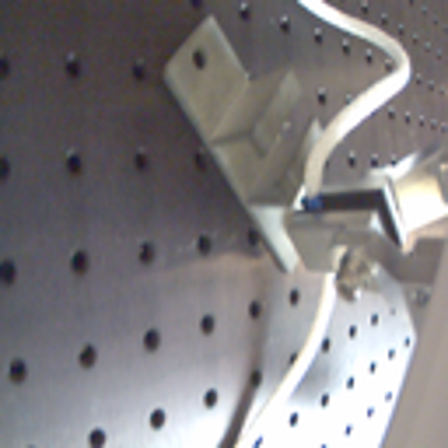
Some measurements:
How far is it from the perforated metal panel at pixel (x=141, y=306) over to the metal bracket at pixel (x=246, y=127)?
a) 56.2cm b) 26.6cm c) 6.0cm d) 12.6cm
c) 6.0cm
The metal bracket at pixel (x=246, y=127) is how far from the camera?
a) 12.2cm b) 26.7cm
a) 12.2cm
